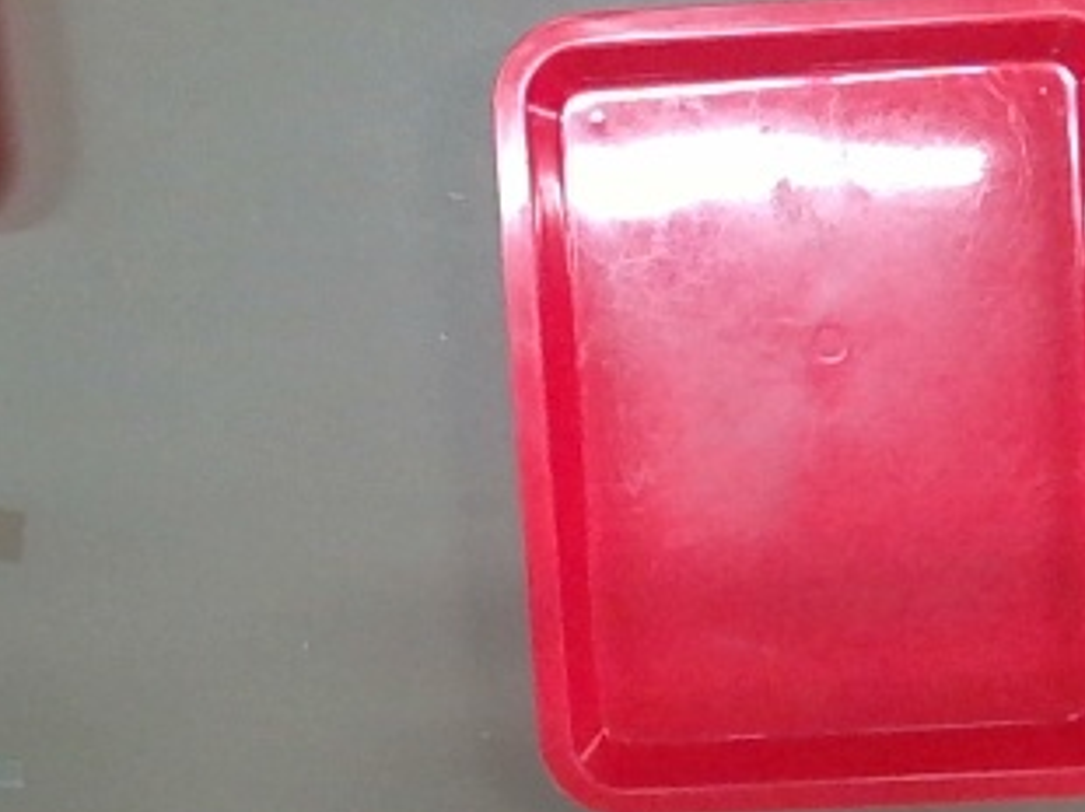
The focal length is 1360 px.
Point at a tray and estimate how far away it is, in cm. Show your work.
Pixel: (834, 243)
Edge pixels: (820, 0), (857, 804)
Size in pixels = sqrt((857 - 820)**2 + (804 - 0)**2) = 805 px
Real size ~ 32.8 cm
Distance = focal length * real size / size in pixels = 1360 * 32.8 / 805 = 55.4 cm
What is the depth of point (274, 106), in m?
0.572
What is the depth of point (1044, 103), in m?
0.561
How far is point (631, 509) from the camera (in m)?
0.587
